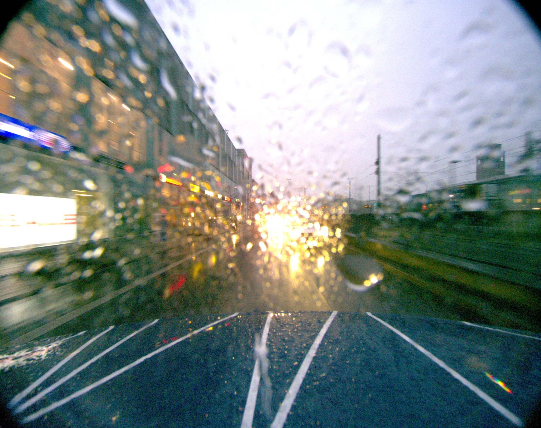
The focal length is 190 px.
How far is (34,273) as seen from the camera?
5.09 m

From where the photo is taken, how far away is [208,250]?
938 centimetres

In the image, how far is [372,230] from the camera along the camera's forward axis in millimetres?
7050

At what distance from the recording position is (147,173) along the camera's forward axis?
14.3 m

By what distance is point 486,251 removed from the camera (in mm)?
8237

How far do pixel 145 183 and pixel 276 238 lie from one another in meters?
10.6

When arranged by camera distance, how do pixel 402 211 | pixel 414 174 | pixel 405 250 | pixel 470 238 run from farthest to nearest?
pixel 402 211 > pixel 414 174 > pixel 405 250 > pixel 470 238

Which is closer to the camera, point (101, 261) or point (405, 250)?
point (101, 261)

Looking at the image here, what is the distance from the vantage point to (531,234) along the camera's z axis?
8761mm

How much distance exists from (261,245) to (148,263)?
5.20m

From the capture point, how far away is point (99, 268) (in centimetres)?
590

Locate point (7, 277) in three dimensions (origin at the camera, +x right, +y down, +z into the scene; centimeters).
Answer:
(-694, 160, 500)

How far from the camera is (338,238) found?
10.3m

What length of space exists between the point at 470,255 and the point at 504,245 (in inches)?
58.6

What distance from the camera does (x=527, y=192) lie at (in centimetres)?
890

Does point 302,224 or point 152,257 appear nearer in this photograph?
point 152,257

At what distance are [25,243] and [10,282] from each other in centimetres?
818

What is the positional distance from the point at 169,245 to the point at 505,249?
1561 cm

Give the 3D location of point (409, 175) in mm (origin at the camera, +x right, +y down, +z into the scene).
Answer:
(11104, -3270, 15308)

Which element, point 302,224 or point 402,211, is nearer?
point 302,224

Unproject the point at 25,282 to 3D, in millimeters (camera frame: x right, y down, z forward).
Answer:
(-6487, 1758, 5015)

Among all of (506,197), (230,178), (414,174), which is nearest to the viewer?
(506,197)

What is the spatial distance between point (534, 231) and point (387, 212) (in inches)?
453
